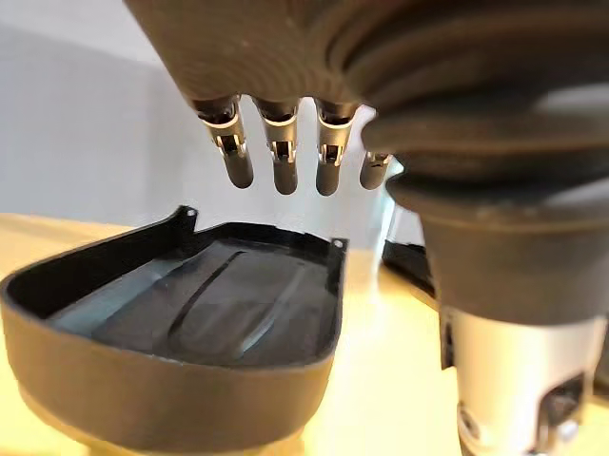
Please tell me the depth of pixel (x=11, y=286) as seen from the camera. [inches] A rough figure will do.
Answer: 5 in
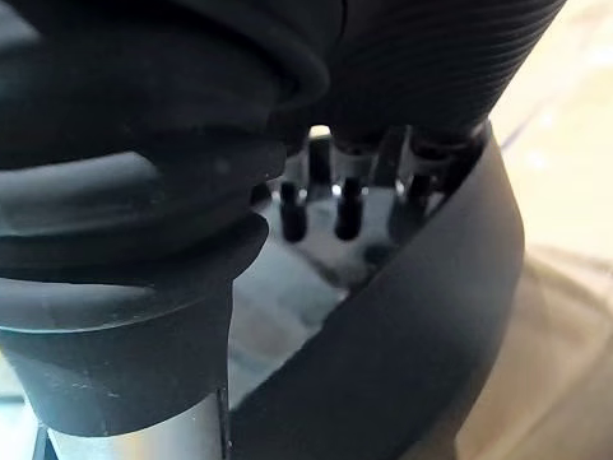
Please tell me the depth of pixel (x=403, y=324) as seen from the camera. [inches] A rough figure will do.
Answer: 4 in
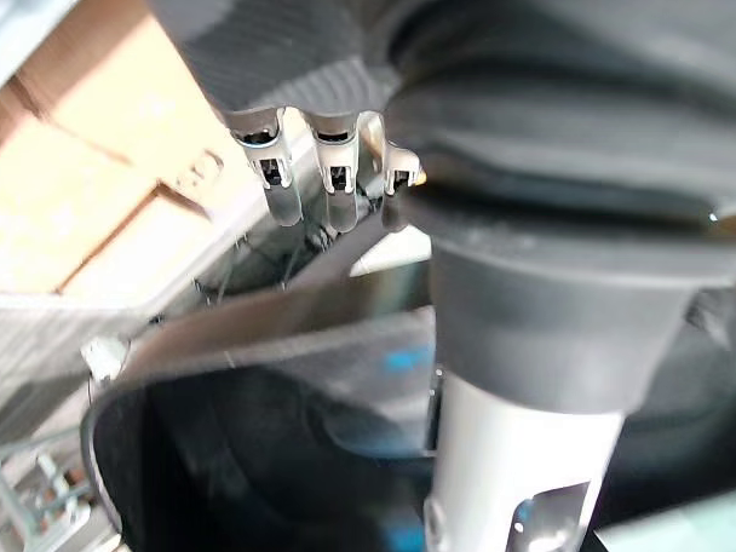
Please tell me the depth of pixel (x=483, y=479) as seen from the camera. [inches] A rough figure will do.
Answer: 3 in
